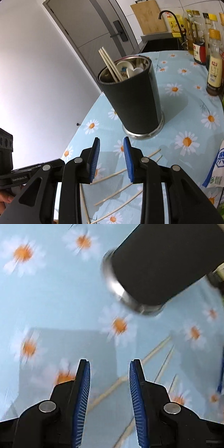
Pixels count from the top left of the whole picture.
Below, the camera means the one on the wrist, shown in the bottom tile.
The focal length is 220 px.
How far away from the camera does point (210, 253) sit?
20.1 centimetres

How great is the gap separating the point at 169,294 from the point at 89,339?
121 millimetres

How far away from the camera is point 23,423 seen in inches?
2.78

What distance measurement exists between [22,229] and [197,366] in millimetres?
326

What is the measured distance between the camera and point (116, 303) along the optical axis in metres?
0.285

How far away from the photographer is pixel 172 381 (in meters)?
0.289

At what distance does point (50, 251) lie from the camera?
0.256m

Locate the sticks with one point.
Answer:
[129,427]

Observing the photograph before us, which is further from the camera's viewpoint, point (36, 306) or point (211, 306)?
point (211, 306)

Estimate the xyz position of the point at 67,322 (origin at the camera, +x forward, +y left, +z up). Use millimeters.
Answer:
(236, 49, 14)

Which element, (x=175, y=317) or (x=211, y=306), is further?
(x=211, y=306)

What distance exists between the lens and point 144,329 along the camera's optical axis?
295 millimetres

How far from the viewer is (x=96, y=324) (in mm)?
256

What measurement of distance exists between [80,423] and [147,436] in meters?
0.029

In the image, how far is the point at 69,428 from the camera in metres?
0.075

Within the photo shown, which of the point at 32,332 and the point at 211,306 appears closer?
the point at 32,332

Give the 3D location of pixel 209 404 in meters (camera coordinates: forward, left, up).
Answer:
(0.315, -0.154, -0.112)
